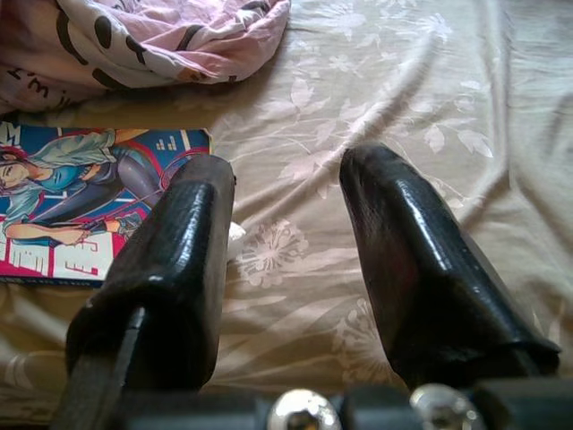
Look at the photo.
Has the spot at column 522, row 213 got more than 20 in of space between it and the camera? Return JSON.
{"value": false}
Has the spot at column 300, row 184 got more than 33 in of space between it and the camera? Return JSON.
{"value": false}
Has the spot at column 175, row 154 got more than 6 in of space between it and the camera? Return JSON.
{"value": true}
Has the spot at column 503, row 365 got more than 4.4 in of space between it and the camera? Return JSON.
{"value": false}
